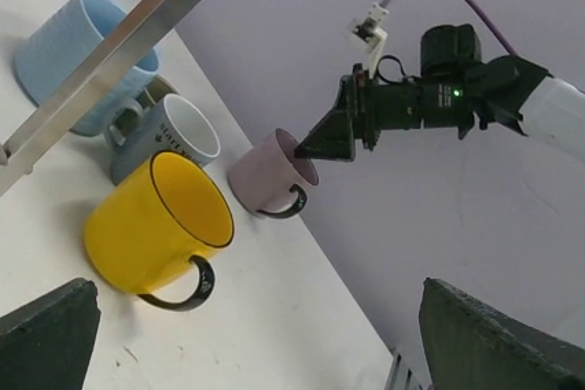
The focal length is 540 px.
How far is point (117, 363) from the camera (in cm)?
36.9
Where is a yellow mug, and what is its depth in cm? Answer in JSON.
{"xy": [164, 221], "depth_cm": 36.9}
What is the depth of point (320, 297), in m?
0.722
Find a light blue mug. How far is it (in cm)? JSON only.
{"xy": [54, 52], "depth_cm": 43.9}
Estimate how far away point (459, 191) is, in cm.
78.0
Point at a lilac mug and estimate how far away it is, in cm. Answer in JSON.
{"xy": [267, 176], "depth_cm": 65.4}
